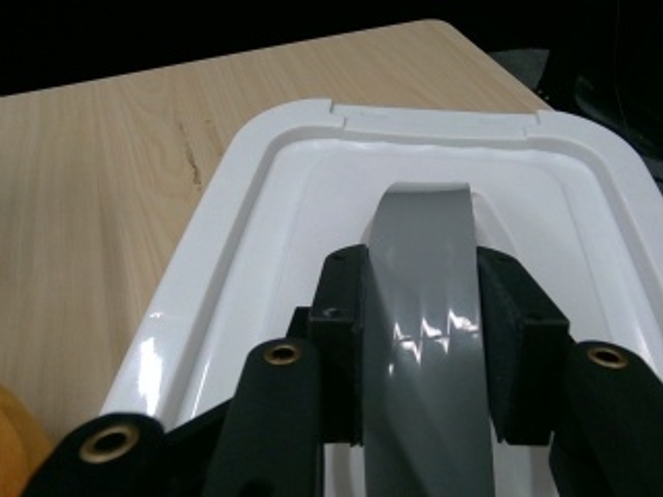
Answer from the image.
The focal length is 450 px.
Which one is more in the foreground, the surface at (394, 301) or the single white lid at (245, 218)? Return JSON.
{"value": "surface at (394, 301)"}
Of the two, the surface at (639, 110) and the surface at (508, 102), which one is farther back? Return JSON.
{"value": "surface at (639, 110)"}
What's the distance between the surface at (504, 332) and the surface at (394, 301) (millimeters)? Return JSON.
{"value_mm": 21}
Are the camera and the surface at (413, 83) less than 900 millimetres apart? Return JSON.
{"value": true}
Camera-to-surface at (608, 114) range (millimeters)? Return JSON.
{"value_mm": 1448}
